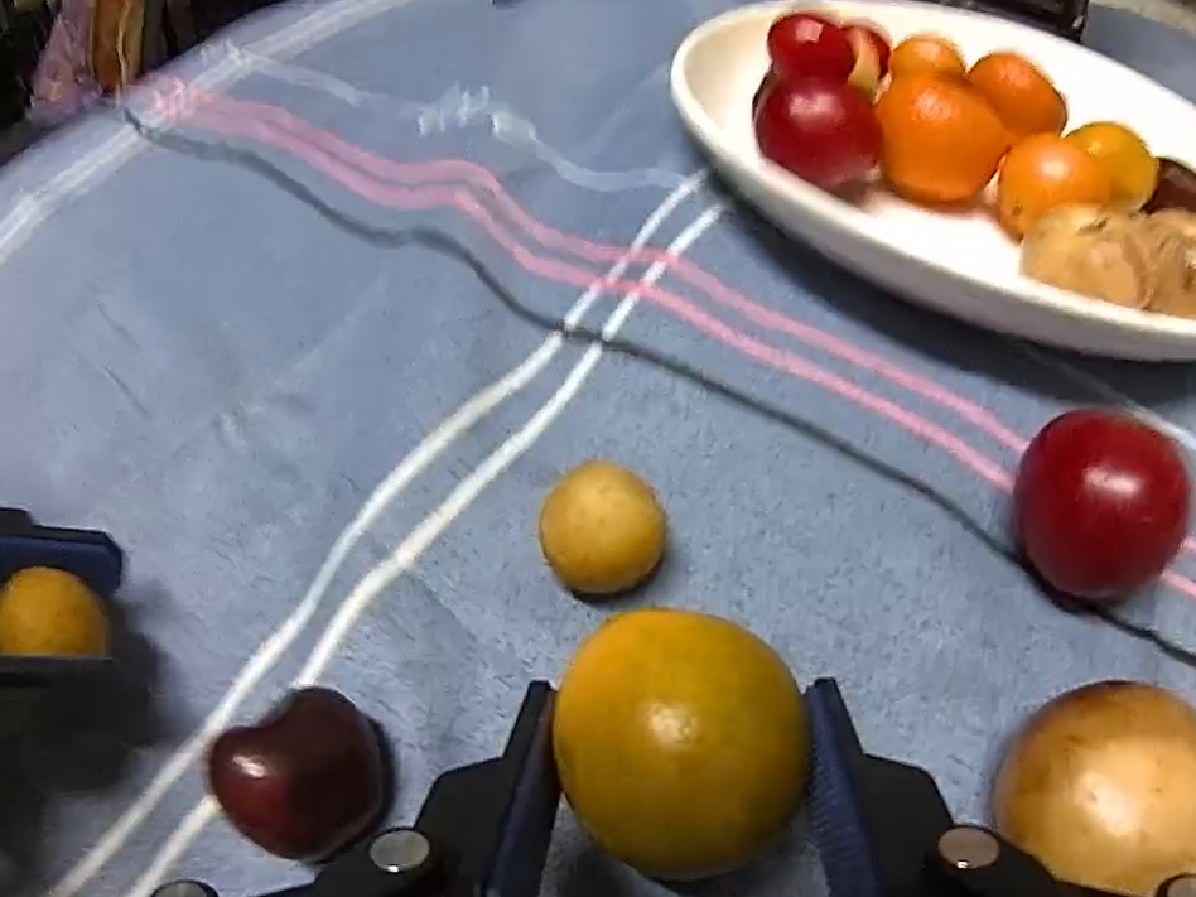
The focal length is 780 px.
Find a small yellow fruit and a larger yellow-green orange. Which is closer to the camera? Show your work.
Small yellow fruit: pixel (603, 529), depth ~ 14.5 cm
Larger yellow-green orange: pixel (680, 728), depth ~ 9.9 cm
Comparison: 9.9 < 14.5
Closer: larger yellow-green orange
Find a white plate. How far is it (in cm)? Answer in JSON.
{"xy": [946, 261], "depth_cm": 17.2}
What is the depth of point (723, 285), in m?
0.213
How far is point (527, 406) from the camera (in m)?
0.189
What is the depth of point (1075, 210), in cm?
19.2
